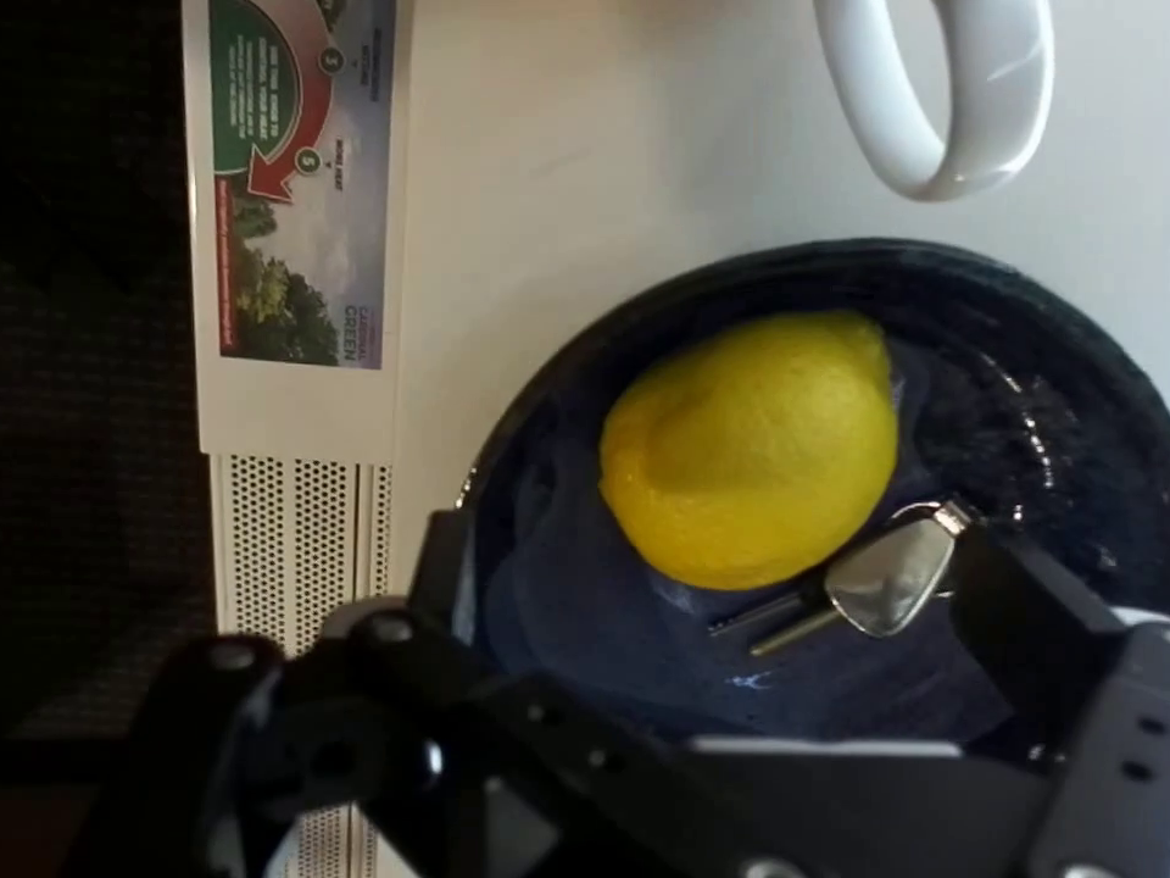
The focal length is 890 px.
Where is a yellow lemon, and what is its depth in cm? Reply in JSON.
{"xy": [753, 444], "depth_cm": 18.6}
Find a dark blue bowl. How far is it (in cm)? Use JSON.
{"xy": [1070, 488], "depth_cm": 23.1}
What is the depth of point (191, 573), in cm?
116.1
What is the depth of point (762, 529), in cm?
19.3
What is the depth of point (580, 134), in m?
0.227
